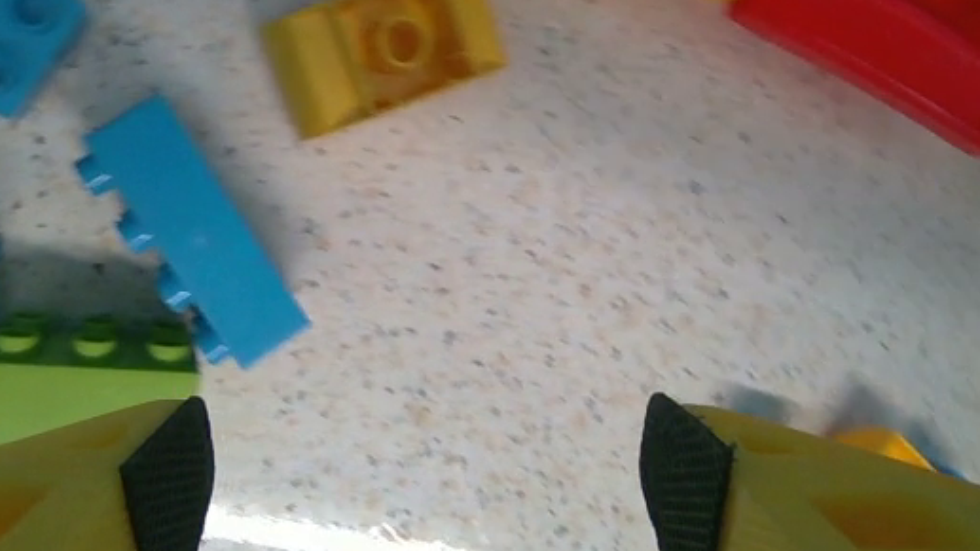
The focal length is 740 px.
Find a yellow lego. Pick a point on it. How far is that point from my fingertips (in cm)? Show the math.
Where the fingertips would meet: at (428, 440), depth: about 9.3 cm
Yellow lego: at (357, 55), depth: about 18.6 cm
Ahead = object depth - fingertip depth = 18.6 - 9.3 = 9.3 cm
Right of the fingertips: about -1.7 cm
Down from the fingertips: about -6.3 cm
Total distance = sqrt(ahead^2 + right^2 + down^2) = sqrt(9.3^2 + (-1.7)^2 + (-6.3)^2) = 11.4 cm
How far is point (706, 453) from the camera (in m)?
0.07
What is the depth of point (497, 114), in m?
0.22
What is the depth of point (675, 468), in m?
0.08
